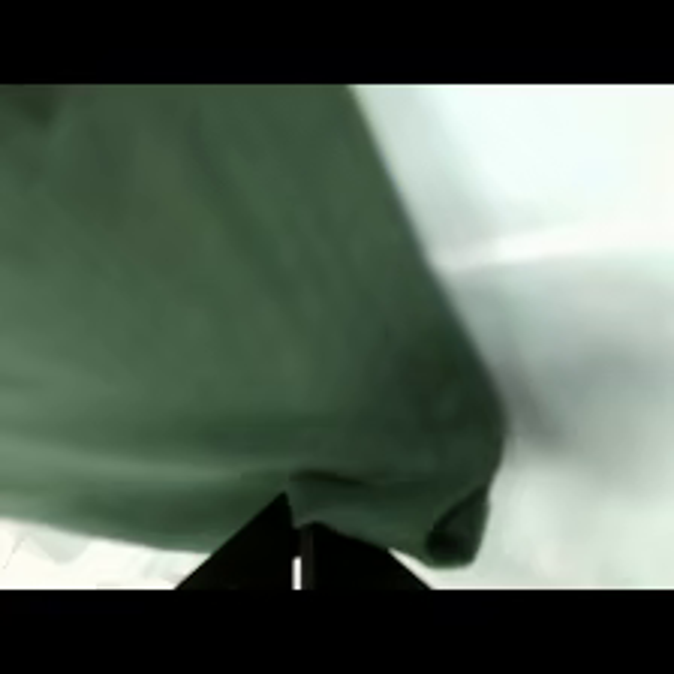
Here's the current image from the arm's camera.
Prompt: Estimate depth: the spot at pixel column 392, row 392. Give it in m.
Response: 0.156 metres

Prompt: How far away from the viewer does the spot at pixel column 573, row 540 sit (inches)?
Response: 6.5 inches

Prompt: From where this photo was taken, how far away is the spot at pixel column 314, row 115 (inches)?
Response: 4.8 inches

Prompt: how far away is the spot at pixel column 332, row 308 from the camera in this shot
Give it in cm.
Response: 14.8 centimetres

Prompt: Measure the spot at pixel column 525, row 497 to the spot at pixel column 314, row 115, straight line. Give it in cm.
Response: 9.9 centimetres

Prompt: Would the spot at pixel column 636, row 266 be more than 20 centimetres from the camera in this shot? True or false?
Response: false

